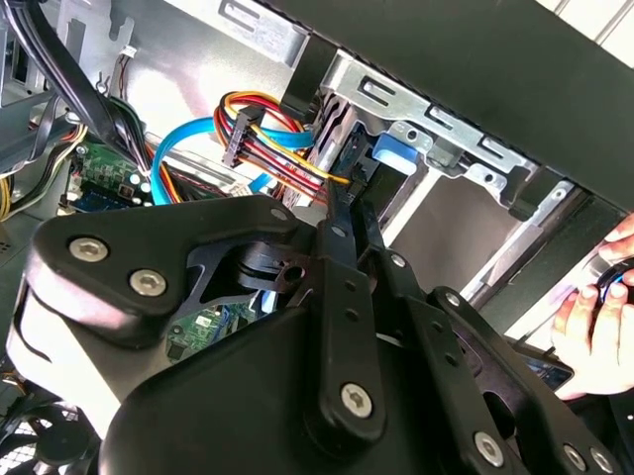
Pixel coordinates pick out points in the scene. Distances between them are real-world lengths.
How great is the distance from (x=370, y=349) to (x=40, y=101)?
0.24 metres

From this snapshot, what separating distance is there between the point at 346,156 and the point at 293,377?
0.11 metres

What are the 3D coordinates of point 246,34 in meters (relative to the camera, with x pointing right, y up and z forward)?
(-0.021, 0.060, 0.116)

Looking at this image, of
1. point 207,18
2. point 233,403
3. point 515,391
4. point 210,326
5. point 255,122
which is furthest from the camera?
point 210,326

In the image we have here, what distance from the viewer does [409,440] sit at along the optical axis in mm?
70

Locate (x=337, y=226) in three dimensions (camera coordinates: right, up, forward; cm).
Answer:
(0.7, 0.3, 12.9)

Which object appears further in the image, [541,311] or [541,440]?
[541,311]

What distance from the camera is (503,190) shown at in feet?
0.50

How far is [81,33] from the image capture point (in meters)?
0.21

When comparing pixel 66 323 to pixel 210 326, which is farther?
pixel 210 326

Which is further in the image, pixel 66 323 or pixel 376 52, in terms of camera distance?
pixel 376 52

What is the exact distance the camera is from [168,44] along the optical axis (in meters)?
0.27

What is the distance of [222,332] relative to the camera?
0.37 meters

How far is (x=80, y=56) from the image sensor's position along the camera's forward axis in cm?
21.9

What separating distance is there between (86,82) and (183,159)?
0.469ft

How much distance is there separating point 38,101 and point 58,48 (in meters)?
0.08

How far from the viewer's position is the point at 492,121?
0.412 ft

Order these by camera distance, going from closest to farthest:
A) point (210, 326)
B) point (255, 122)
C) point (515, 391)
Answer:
1. point (515, 391)
2. point (255, 122)
3. point (210, 326)

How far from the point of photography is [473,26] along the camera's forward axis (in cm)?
11.2

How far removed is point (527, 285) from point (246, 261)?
0.12 meters

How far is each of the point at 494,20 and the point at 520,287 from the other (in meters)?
0.10

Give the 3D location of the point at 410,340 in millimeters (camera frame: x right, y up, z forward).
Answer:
(22, -25, 91)

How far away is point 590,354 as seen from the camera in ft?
1.24
